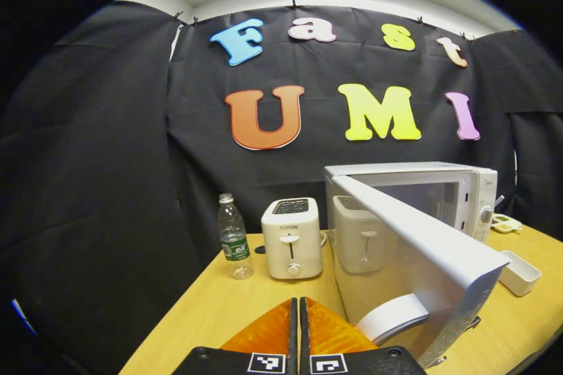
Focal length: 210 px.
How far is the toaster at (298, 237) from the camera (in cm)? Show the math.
Actual span: about 11.2 cm
Edge pixels: (265, 242), (320, 235)
Span in the image = sqrt((320 - 265)^2 + (242 - 235)^2) = 55 px
Distance from the camera = focal length * actual span / span in the image = 210 * 11.2 / 55 = 42.8 cm
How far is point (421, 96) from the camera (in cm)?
72.8
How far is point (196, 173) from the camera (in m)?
0.732
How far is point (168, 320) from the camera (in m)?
0.275
